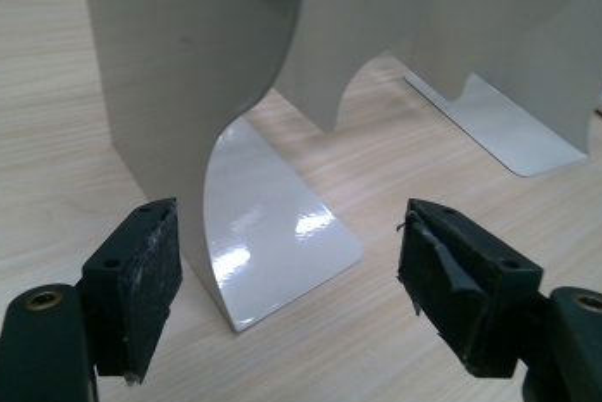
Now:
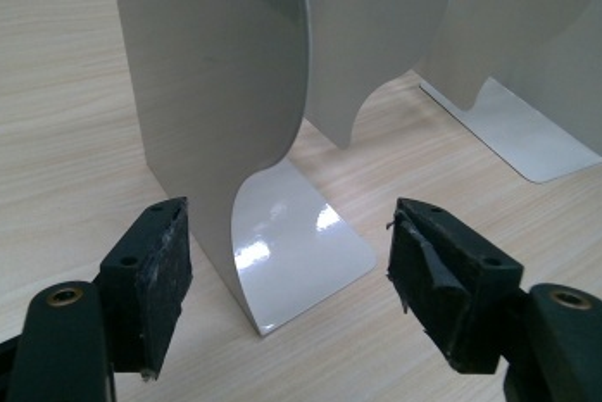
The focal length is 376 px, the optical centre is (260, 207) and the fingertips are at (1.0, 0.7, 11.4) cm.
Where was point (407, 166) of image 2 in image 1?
[394, 155]
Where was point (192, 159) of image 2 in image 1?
[162, 140]
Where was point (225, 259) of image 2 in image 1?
[196, 247]
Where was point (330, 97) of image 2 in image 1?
[315, 76]
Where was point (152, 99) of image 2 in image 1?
[120, 77]
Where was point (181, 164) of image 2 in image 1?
[151, 145]
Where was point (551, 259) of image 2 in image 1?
[542, 253]
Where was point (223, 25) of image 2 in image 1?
out of view
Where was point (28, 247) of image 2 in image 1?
out of view
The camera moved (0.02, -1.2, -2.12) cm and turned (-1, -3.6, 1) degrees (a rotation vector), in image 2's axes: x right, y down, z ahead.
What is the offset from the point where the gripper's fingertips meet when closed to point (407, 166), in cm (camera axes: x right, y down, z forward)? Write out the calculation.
Same point in image 1: (394, 155)
Lens distortion: small
Corrected for the turn = (394, 155) rotated by (1, 3.6, -1) degrees = (421, 144)
Parallax in y = 144 − 166 = -22 px
Pixels from centre = 144 − 207 = -63 px
Depth = (focal length × move down − pixels from centre × move ahead) ÷ parallax = (376 × (-1.2) − (-63) × (-2.12)) ÷ (-22) = (-451.2 − 133.56) ÷ (-22) = -584.76 ÷ (-22) = 26.6 cm
Right of the camera = (x − centre x) × depth ÷ focal length = (407 − 260) × 26.6 ÷ 376 = 10.4 cm
Down from the camera = (y − centre y) × depth ÷ focal length = (166 − 207) × 26.6 ÷ 376 = -2.9 cm
Offset = (right, down, depth) − fingertips = (10.4, -2.9, 26.6) − (1.0, 0.7, 11.4) = (9.4, -3.6, 15.2) cm
Between the fingers? no
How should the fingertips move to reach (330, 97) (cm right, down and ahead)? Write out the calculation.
Same point in image 1: (315, 76)
Lens distortion: small
Corrected for the turn = (315, 76) rotated by (1, 3.6, -1) degrees = (337, 66)
Parallax in y = 66 − 97 = -31 px
Pixels from centre = 66 − 207 = -141 px
Depth = (focal length × move down − pixels from centre × move ahead) ÷ parallax = (376 × (-1.2) − (-141) × (-2.12)) ÷ (-31) = (-451.2 − 298.92) ÷ (-31) = -750.12 ÷ (-31) = 24.2 cm
Right of the camera = (x − centre x) × depth ÷ focal length = (330 − 260) × 24.2 ÷ 376 = 4.5 cm
Down from the camera = (y − centre y) × depth ÷ focal length = (97 − 207) × 24.2 ÷ 376 = -7.1 cm
Offset = (right, down, depth) − fingertips = (4.5, -7.1, 24.2) − (1.0, 0.7, 11.4) = (3.5, -7.8, 12.8) cm
Between the fingers? no
